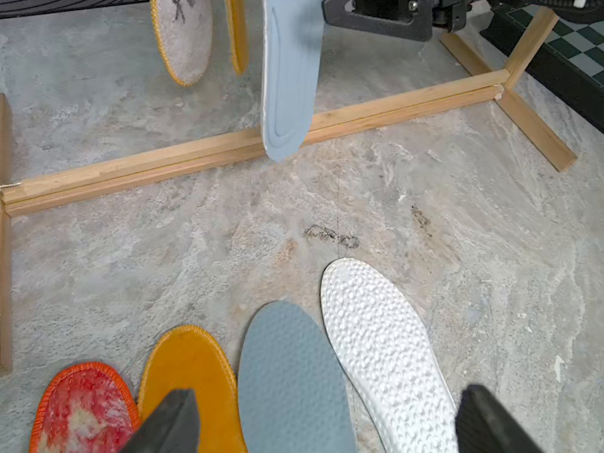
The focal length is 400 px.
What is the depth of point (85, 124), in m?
0.432
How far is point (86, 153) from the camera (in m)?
0.413
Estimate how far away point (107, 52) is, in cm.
50.4
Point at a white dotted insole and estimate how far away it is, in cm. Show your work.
Position in the image: (373, 325)
Edges: (367, 408), (441, 374)
Size in pixels = √((441 - 367)² + (408 - 374)²) = 81 px
Physical size ≈ 6.8 cm
Depth = focal length × physical size / size in pixels = 400 × 6.8 / 81 = 33.6 cm
